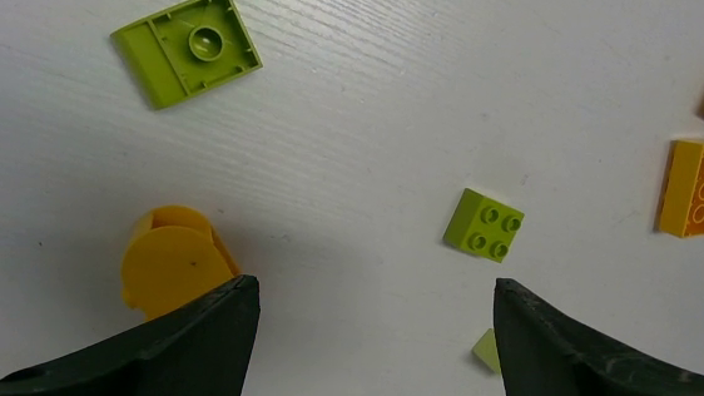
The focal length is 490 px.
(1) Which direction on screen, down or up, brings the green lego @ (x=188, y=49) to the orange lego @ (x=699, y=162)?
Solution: Down
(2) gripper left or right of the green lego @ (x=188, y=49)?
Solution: Right
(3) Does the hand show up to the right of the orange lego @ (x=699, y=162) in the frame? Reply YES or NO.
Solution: NO
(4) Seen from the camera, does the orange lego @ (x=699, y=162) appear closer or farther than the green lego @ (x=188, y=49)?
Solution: Farther
